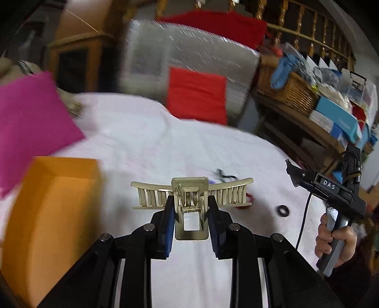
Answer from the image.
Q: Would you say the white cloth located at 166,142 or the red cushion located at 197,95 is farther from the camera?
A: red cushion
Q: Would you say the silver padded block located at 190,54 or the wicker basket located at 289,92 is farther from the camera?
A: silver padded block
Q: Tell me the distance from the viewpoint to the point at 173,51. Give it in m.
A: 0.759
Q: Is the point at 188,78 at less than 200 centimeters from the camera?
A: Yes
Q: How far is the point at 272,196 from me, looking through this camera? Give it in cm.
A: 37.7
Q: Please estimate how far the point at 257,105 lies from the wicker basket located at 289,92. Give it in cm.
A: 48.8
